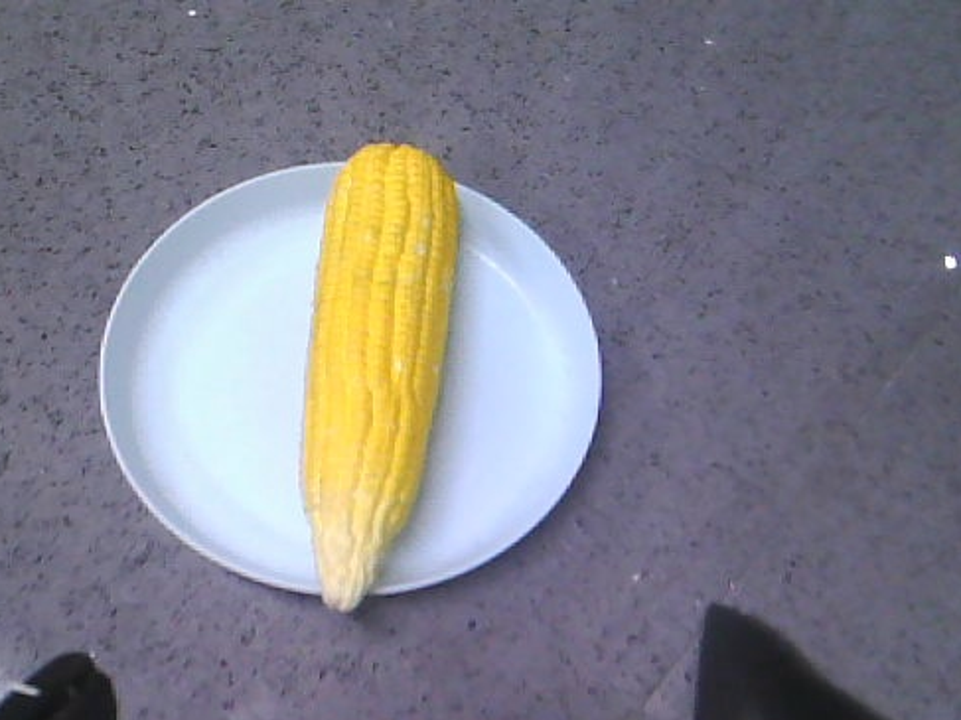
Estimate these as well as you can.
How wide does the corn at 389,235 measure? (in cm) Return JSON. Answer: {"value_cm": 4.5}
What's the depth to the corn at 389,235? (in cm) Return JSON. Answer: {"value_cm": 34.7}
